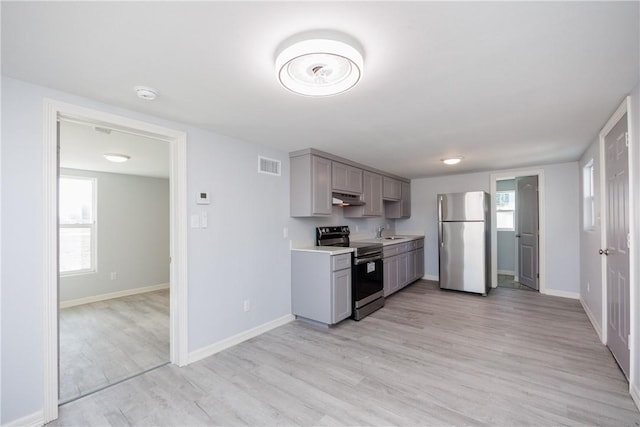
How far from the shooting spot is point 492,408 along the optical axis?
1.99 metres

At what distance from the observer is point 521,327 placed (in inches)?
135

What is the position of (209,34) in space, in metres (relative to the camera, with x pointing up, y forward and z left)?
(0.87, 1.41, 0.54)

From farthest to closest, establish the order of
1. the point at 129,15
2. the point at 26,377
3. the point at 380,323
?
the point at 380,323
the point at 26,377
the point at 129,15

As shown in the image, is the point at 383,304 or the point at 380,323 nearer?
the point at 380,323

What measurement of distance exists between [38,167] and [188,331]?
5.69 ft

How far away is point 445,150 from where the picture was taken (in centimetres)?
375

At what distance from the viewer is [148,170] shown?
5.04 metres

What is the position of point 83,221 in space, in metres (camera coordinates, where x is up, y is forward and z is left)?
(-0.14, 4.93, 4.01)

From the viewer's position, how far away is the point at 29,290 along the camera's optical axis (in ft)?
6.15

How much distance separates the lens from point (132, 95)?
2.09m

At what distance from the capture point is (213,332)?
2922mm

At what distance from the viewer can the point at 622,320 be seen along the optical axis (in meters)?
2.40

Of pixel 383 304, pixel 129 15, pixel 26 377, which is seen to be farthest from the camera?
pixel 383 304

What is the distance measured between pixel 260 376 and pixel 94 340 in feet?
7.15

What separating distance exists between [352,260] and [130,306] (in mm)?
3611

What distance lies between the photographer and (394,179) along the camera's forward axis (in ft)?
18.5

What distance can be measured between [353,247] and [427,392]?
202 cm

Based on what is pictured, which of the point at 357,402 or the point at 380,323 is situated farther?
the point at 380,323

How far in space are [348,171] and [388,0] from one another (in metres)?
3.07

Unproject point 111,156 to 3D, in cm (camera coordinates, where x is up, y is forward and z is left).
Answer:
(76, 388, 279)

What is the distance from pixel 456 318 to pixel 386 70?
3312 millimetres

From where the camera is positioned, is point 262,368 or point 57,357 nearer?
point 57,357
